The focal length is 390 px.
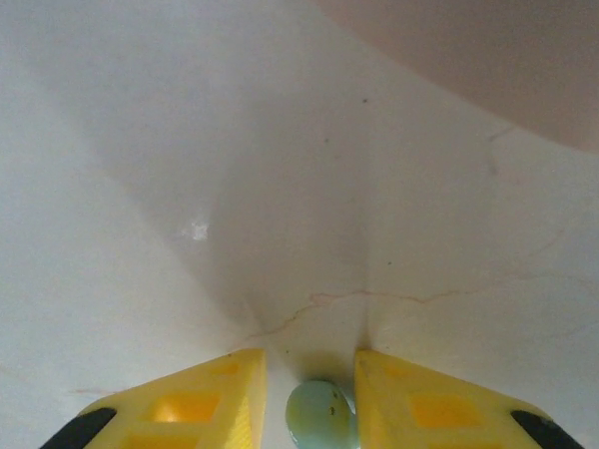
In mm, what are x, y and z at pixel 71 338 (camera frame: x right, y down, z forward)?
(-59, 29, 100)

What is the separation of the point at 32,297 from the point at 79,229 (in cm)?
2.8

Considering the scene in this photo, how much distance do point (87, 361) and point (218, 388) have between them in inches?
2.13

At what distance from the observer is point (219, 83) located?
6.2cm

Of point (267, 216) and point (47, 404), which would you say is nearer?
point (267, 216)

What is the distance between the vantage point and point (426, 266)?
74 millimetres

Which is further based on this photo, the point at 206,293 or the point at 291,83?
the point at 206,293

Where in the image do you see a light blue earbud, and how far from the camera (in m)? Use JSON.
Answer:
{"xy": [320, 422], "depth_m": 0.087}

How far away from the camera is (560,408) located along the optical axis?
0.09 metres

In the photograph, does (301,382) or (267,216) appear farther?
(301,382)

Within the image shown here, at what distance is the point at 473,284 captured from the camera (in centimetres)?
7.4

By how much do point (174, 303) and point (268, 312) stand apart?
0.02 m

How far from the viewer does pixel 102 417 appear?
0.06 metres

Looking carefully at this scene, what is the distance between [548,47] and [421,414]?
6.3 cm

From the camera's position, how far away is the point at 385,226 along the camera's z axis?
7.1cm

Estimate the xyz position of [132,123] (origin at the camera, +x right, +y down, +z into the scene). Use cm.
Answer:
(-2.9, -1.7, 6.7)

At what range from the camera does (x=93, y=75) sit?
0.06 m

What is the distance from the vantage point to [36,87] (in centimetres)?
6.6
